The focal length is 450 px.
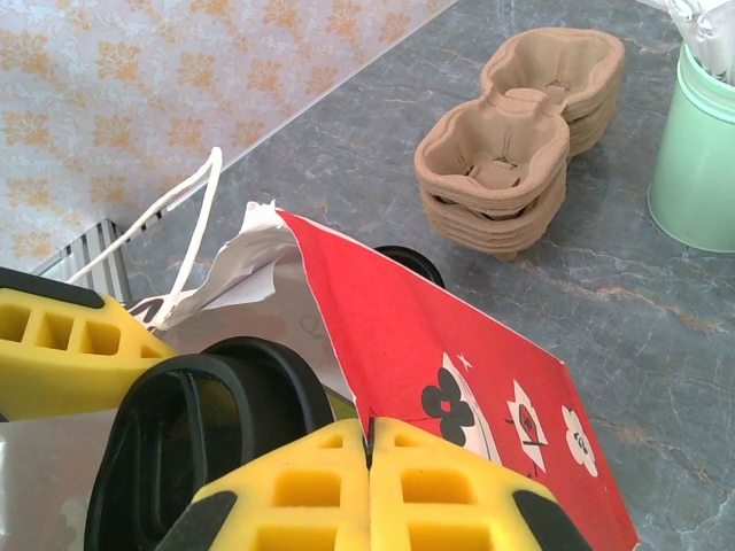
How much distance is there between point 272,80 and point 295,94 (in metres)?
0.044

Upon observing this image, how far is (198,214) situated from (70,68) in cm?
22.2

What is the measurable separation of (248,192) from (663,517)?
53.7 centimetres

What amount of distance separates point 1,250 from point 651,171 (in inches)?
32.69

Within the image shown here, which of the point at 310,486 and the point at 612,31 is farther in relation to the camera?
the point at 612,31

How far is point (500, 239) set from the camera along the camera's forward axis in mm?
345

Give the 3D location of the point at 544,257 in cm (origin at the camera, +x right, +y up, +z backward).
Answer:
(15.6, 1.3, -40.3)

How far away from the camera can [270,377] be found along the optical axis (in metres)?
0.129

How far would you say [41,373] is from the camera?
127 mm

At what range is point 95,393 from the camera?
14.1 cm

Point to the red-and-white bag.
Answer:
[459, 379]

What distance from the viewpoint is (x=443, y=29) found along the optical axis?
612 mm

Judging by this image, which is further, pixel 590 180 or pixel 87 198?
pixel 87 198

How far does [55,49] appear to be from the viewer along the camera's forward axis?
0.518 metres

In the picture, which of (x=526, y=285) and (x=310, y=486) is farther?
(x=526, y=285)

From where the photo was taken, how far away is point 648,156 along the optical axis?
414 millimetres

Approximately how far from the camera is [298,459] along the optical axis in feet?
0.239

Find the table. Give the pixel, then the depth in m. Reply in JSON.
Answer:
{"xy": [643, 310], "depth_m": 0.353}

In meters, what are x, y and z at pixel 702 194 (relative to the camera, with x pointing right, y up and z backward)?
(0.235, 0.055, -0.316)
